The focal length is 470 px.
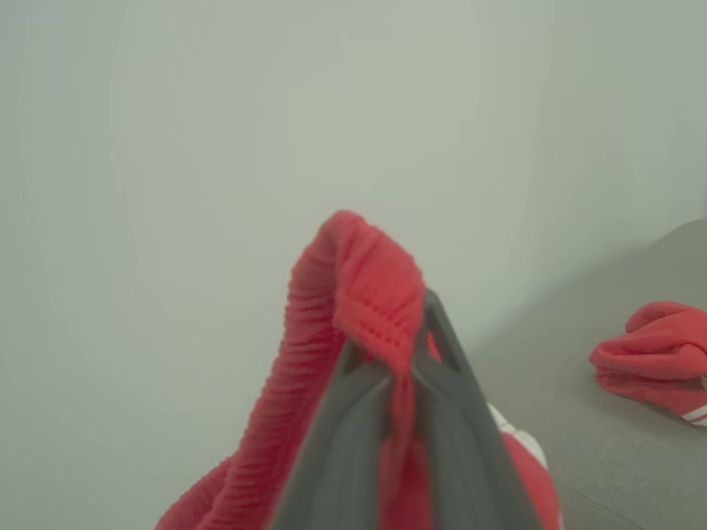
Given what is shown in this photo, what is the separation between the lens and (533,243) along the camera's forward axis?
0.919 meters

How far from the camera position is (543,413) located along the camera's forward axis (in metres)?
0.506

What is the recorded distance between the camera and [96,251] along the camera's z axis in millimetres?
484

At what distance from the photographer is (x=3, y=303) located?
1.474 feet

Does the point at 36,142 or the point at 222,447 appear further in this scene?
the point at 222,447

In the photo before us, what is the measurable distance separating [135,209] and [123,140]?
67 mm

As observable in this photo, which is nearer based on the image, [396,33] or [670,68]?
[396,33]

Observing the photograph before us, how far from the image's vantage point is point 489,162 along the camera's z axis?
31.16 inches

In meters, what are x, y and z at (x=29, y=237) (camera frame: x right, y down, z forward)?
(-0.289, -0.025, 0.449)

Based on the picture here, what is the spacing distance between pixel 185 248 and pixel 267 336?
0.156 m

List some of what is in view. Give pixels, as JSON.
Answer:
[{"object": "clothing", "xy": [353, 286]}]

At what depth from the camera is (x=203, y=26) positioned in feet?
1.611

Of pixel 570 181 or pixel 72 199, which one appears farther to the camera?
pixel 570 181

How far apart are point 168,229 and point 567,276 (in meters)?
0.857

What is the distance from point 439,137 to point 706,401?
0.497 metres

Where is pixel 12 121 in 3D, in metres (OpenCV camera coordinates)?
(-0.288, -0.122, 0.423)

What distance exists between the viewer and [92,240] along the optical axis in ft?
1.575

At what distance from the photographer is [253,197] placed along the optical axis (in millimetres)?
564
